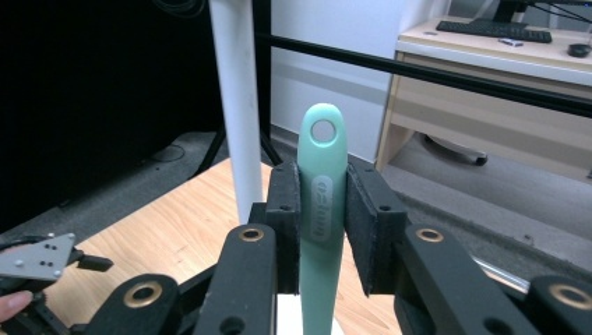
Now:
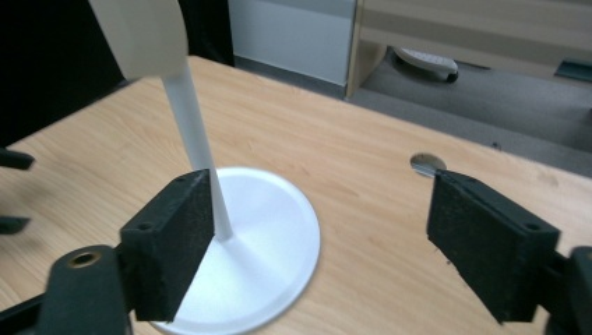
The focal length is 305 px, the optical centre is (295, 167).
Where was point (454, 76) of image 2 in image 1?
[483, 159]
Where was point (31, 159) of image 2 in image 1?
[111, 264]
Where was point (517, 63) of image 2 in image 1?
[547, 162]
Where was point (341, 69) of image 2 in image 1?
[371, 148]
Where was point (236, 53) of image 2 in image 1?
[273, 122]
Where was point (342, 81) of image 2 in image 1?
[372, 159]
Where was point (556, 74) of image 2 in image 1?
[588, 177]
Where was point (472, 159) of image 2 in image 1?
hidden
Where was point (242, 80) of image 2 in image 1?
hidden
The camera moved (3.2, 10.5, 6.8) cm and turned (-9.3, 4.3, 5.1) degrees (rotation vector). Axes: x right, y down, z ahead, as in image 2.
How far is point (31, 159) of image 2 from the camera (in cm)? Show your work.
In image 1: (111, 264)
Lens distortion: small
Without the rotation = (111, 264) rotated by (9.3, -4.3, -5.1) degrees = (94, 232)
Parallax in y = 232 − 159 = 73 px
Pixels from centre = 232 − 167 = 65 px
Depth = (focal length × move down − pixels from centre × move ahead) ÷ parallax = (305 × 10.5 − 65 × 6.8) ÷ 73 = (3202.5 − 442) ÷ 73 = 2760.5 ÷ 73 = 37.8 cm
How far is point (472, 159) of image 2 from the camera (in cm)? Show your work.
In image 1: hidden, so can't triangulate
Depth by eye ≈ 43.4 cm
